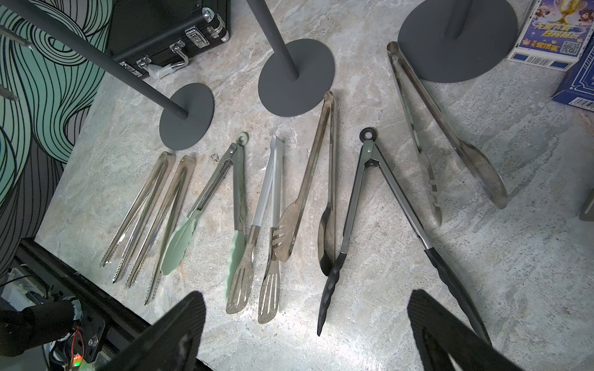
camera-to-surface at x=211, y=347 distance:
30.6 cm
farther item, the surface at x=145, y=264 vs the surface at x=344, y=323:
The surface at x=145, y=264
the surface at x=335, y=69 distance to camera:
34.4 cm
